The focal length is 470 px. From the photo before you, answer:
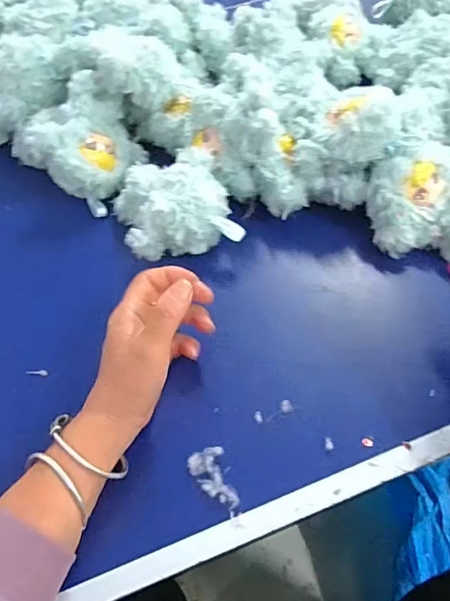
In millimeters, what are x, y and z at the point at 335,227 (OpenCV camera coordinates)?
(118, -78, 505)

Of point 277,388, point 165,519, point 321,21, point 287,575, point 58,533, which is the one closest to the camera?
point 58,533

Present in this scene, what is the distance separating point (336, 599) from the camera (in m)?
0.908

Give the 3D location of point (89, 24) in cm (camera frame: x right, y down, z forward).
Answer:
(-17.7, -35.8, 61.3)

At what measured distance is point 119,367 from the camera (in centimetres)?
34.5

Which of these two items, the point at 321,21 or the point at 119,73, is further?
the point at 321,21

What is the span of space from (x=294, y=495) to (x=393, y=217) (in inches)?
10.88

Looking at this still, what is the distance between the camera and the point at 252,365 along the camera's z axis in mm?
430

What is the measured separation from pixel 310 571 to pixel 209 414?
56.9cm

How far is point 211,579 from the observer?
79.5cm

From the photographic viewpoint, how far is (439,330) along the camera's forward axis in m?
0.431

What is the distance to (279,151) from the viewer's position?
1.598 feet

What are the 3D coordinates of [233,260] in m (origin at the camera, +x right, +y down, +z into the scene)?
(0.009, -0.042, 0.493)

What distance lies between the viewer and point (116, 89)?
513 mm

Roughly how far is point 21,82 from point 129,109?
12.1 centimetres

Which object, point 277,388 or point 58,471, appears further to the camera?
point 277,388

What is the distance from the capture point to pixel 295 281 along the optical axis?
48.3cm

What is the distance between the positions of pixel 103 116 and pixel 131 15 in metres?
0.172

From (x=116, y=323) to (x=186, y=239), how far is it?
0.140 m

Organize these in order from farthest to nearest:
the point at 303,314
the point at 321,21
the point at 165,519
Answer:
the point at 321,21 > the point at 303,314 > the point at 165,519

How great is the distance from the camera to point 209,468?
365 mm

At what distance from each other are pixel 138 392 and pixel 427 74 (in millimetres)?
492

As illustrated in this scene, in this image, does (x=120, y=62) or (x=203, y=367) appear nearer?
(x=203, y=367)
